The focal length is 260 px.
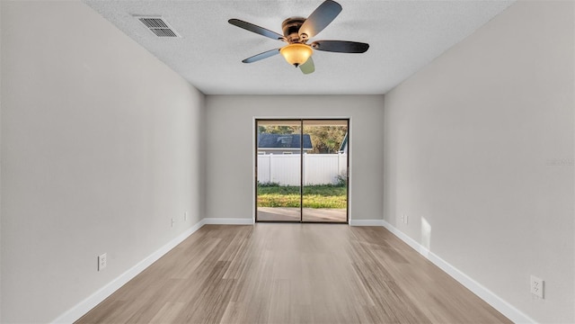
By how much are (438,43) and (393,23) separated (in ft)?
2.37

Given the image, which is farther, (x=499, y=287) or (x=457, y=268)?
(x=457, y=268)

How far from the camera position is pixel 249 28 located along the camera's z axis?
1960mm

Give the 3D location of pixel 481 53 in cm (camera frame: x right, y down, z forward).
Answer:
(174, -97, 235)

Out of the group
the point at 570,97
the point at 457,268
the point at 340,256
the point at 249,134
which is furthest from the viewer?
the point at 249,134

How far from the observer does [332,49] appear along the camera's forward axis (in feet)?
7.45

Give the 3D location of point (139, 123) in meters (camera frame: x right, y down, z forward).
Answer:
(-1.59, -0.41, 2.80)

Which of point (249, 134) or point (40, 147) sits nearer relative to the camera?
point (40, 147)

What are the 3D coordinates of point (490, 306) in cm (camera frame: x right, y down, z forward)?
(166, 118, 214)

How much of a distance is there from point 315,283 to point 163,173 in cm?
225

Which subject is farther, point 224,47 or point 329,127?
point 329,127

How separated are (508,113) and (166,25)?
2.97 metres

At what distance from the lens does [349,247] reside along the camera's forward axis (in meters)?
3.59

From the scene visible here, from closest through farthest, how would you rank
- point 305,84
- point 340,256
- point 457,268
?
1. point 457,268
2. point 340,256
3. point 305,84

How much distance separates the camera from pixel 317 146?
5.05 m

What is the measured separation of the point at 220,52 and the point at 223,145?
220 centimetres

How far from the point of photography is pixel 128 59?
2598mm

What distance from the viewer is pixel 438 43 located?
8.86 ft

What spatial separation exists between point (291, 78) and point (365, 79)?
110cm

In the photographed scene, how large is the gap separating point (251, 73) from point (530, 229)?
3.33 meters

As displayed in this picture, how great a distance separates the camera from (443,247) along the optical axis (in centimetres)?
289

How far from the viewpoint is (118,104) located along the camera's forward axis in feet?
8.06

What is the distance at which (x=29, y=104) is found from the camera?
5.32ft
